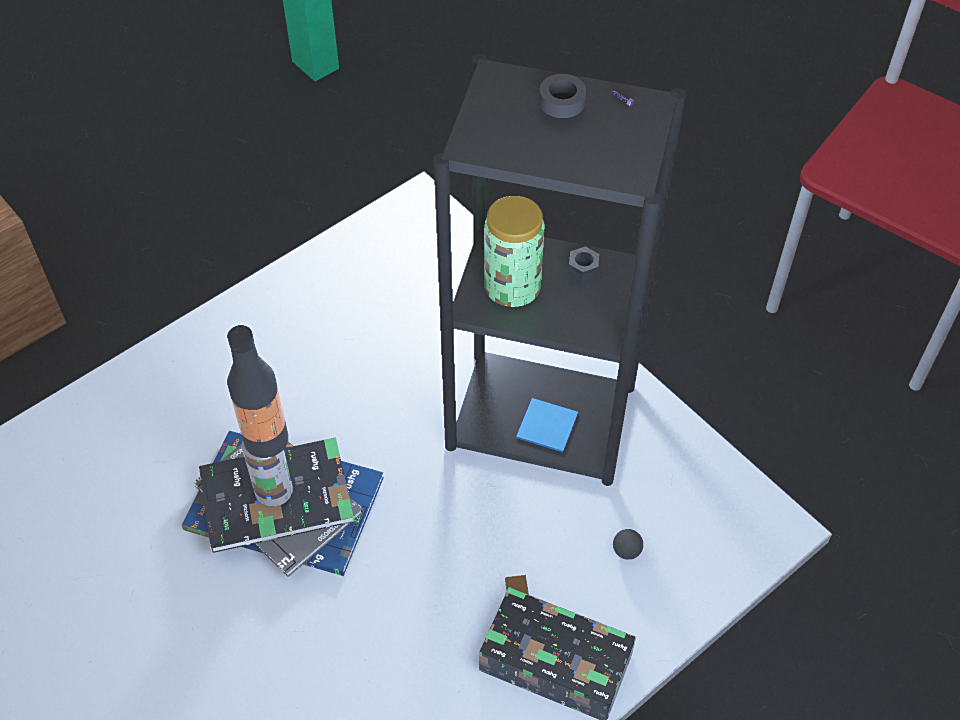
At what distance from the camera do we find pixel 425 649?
1.714 meters

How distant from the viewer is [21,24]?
3.723 m

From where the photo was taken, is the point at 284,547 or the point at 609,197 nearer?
the point at 609,197

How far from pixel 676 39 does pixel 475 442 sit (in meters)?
2.161

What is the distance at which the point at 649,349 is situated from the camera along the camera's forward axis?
303.9 cm

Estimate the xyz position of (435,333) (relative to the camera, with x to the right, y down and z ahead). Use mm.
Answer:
(-71, -42, 2023)

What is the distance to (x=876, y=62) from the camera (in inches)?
142.87

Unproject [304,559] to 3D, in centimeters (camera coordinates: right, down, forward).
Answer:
(-24.3, 27.7, 177.0)

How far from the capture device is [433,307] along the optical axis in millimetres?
2054

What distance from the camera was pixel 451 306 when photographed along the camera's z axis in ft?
5.308

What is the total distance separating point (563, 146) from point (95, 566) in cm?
89.8

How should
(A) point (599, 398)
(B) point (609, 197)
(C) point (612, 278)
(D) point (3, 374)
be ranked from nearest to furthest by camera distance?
(B) point (609, 197) → (C) point (612, 278) → (A) point (599, 398) → (D) point (3, 374)

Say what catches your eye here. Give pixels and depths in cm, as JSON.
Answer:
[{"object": "nut", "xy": [583, 270], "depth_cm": 167.2}, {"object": "book", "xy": [295, 516], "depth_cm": 178.6}]

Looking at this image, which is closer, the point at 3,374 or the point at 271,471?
the point at 271,471

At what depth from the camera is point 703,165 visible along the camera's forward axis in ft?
11.129

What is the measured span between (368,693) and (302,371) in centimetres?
53.4

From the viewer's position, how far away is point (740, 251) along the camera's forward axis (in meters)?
3.217

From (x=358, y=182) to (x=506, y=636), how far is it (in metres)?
1.921
